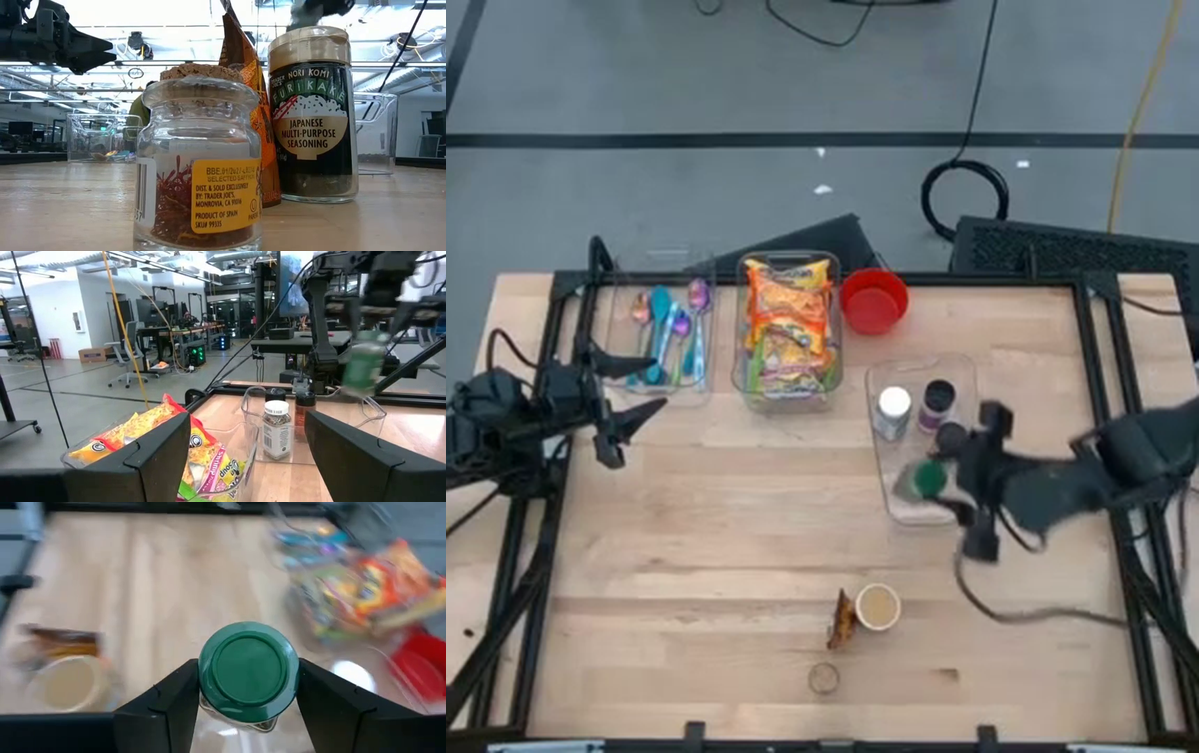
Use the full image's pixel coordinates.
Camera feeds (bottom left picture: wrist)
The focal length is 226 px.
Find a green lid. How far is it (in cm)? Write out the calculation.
Position in the image: (249, 667)
Edges: (200, 654), (295, 690)
Apparent span = √((295 - 200)² + (690 - 654)²) = 102 px
Real span ≈ 4.3 cm
Depth = focal length × real span / apparent span = 226 × 4.3 / 102 = 9.5 cm
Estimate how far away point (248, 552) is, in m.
0.53
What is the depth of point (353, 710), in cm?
6.1
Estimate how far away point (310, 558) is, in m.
0.53
